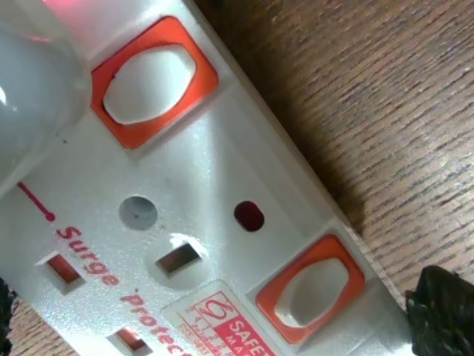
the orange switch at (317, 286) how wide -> About 0.022 m
